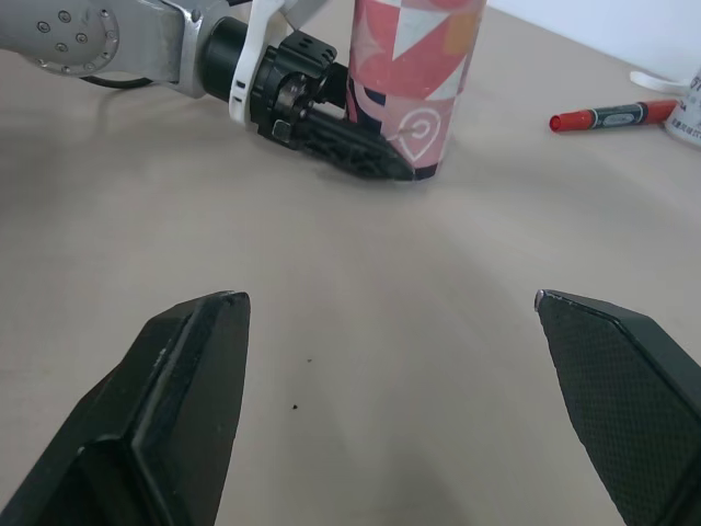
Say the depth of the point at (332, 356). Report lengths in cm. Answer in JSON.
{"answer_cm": 16.8}
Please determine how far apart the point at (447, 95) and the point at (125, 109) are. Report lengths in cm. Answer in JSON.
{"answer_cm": 22.7}
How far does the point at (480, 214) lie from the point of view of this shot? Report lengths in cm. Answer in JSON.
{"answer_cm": 25.7}
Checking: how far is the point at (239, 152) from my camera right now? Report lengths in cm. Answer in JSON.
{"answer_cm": 28.0}
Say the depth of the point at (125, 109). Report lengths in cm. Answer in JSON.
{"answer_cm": 30.5}
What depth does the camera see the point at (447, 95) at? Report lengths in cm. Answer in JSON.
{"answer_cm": 24.0}
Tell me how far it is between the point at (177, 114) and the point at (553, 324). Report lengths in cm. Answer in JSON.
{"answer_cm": 30.0}
